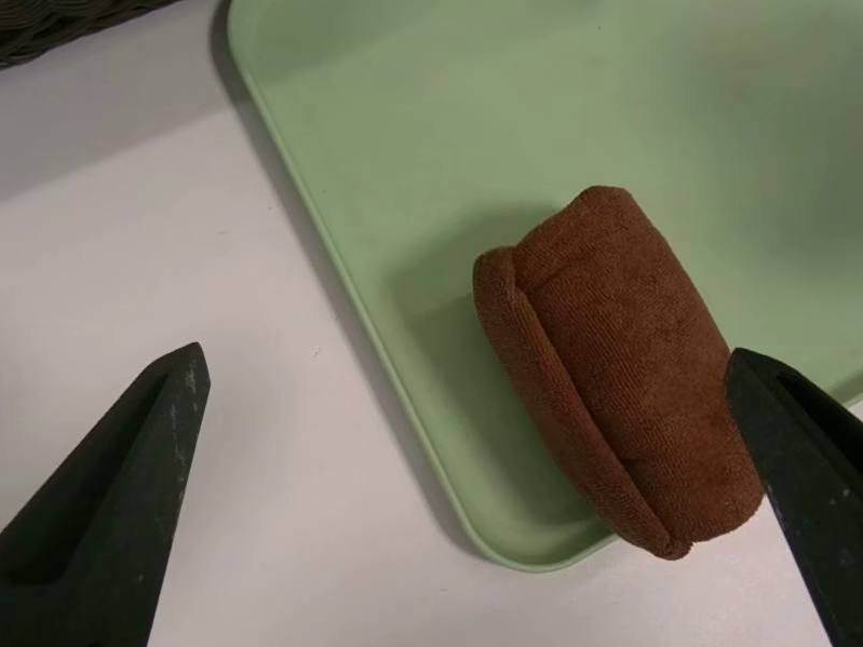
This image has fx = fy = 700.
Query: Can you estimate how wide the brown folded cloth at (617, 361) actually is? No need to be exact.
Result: Close to 3 inches.
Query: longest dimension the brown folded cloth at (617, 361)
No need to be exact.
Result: 5 inches.
